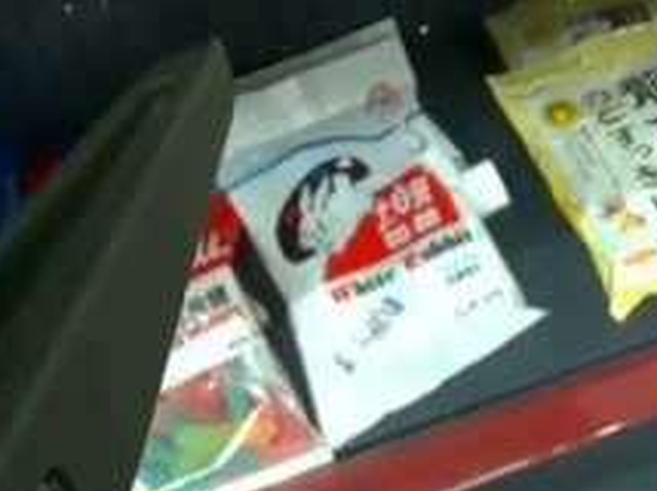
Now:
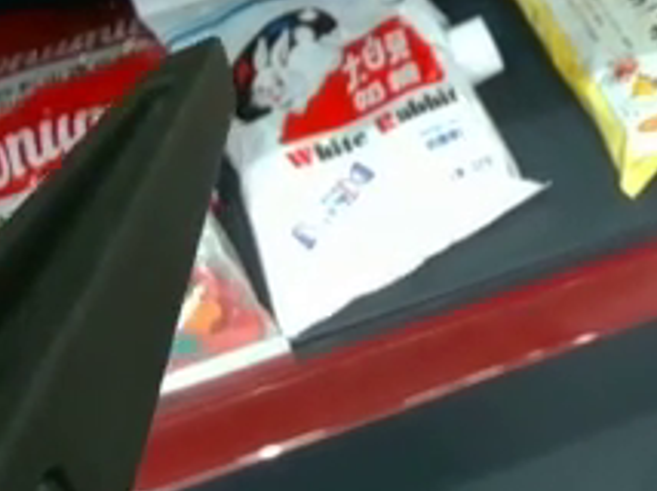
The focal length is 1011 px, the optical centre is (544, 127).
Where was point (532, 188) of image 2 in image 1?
[535, 316]
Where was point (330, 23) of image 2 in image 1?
[363, 169]
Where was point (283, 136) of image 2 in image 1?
[326, 275]
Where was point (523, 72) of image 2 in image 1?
[527, 204]
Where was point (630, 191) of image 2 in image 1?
[619, 317]
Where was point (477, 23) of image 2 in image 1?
[487, 165]
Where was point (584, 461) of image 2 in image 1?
out of view
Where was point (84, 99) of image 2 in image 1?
hidden
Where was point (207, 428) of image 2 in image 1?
out of view
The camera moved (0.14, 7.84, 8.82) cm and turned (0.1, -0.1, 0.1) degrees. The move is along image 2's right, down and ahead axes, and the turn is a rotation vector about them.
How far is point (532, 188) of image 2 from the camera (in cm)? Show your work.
Same point in image 1: (535, 316)
Lens distortion: small
With the camera's turn undone = (535, 316) rotated by (-0.1, 0.1, -0.1) degrees = (537, 318)
Disparity in y = 318 − 188 = 130 px
Pixels from centre = 318 − 127 = 191 px
Depth = (focal length × move down − pixels from centre × move ahead) / disparity = (1011 × 7.84 − 191 × 8.82) / 130 = (7926.24 − 1684.62) / 130 = 6241.62 / 130 = 48.0 cm
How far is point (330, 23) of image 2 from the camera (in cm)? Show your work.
Same point in image 1: (363, 169)
Lens distortion: small
With the camera's turn undone = (363, 169) rotated by (-0.1, 0.1, -0.1) degrees = (365, 171)
Disparity in y = 171 − 23 = 148 px
Pixels from centre = 171 − 127 = 44 px
Depth = (focal length × move down − pixels from centre × move ahead) / disparity = (1011 × 7.84 − 44 × 8.82) / 148 = (7926.24 − 388.08) / 148 = 7538.16 / 148 = 50.9 cm
